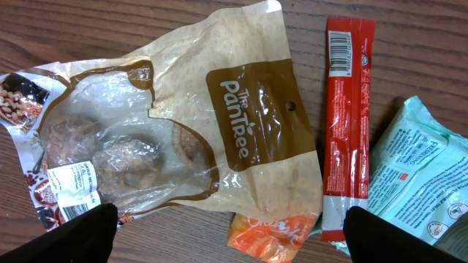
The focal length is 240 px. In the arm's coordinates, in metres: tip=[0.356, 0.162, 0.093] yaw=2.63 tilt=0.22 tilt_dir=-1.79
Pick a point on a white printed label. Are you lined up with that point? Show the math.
White printed label: pixel (72, 191)
Where the gripper would land: (238, 160)
Gap right in the picture ≈ -0.125 m
Gap up in the picture ≈ -0.029 m
Picture right, in the arm's axes = (cos(yaw), sin(yaw)) = (cos(2.63), sin(2.63)) = (-0.872, 0.490)
Picture up, in the arm's axes = (-sin(yaw), cos(yaw)) = (-0.490, -0.872)
Move = gap right · picture right + gap up · picture up = -0.125 · (-0.872, 0.490) + (-0.029) · (-0.490, -0.872) = (0.123, -0.036) m
Target = tip + move = (0.356, 0.162) + (0.123, -0.036) = (0.479, 0.126) m
Distance to move = √(0.123² + (-0.036)²) = 0.128 m
Lined up (within 0.02 m)? 0.128 ≥ 0.02, so no
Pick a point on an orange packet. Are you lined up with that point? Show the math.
Orange packet: pixel (270, 235)
Where the gripper would land: (238, 160)
Gap right in the picture ≈ 0.025 m
Gap up in the picture ≈ -0.061 m
Picture right, in the arm's axes = (cos(yaw), sin(yaw)) = (cos(2.63), sin(2.63)) = (-0.872, 0.490)
Picture up, in the arm's axes = (-sin(yaw), cos(yaw)) = (-0.490, -0.872)
Move = gap right · picture right + gap up · picture up = 0.025 · (-0.872, 0.490) + (-0.061) · (-0.490, -0.872) = (0.008, 0.065) m
Target = tip + move = (0.356, 0.162) + (0.008, 0.065) = (0.364, 0.227) m
Distance to move = √(0.008² + 0.065²) = 0.065 m
Lined up (within 0.02 m)? 0.065 ≥ 0.02, so no
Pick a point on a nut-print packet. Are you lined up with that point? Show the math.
Nut-print packet: pixel (18, 90)
Where the gripper would land: (238, 160)
Gap right in the picture ≈ -0.165 m
Gap up in the picture ≈ 0.045 m
Picture right, in the arm's axes = (cos(yaw), sin(yaw)) = (cos(2.63), sin(2.63)) = (-0.872, 0.490)
Picture up, in the arm's axes = (-sin(yaw), cos(yaw)) = (-0.490, -0.872)
Move = gap right · picture right + gap up · picture up = -0.165 · (-0.872, 0.490) + 0.045 · (-0.490, -0.872) = (0.122, -0.120) m
Target = tip + move = (0.356, 0.162) + (0.122, -0.120) = (0.478, 0.042) m
Distance to move = √(0.122² + (-0.120)²) = 0.171 m
Lined up (within 0.02 m)? 0.171 ≥ 0.02, so no
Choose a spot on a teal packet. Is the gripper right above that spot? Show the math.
Teal packet: pixel (420, 183)
Where the gripper would land: (238, 160)
Gap right in the picture ≈ 0.123 m
Gap up in the picture ≈ -0.013 m
Picture right, in the arm's axes = (cos(yaw), sin(yaw)) = (cos(2.63), sin(2.63)) = (-0.872, 0.490)
Picture up, in the arm's axes = (-sin(yaw), cos(yaw)) = (-0.490, -0.872)
Move = gap right · picture right + gap up · picture up = 0.123 · (-0.872, 0.490) + (-0.013) · (-0.490, -0.872) = (-0.101, 0.072) m
Target = tip + move = (0.356, 0.162) + (-0.101, 0.072) = (0.255, 0.234) m
Distance to move = √((-0.101)² + 0.072²) = 0.124 m
Lined up (within 0.02 m)? 0.124 ≥ 0.02, so no
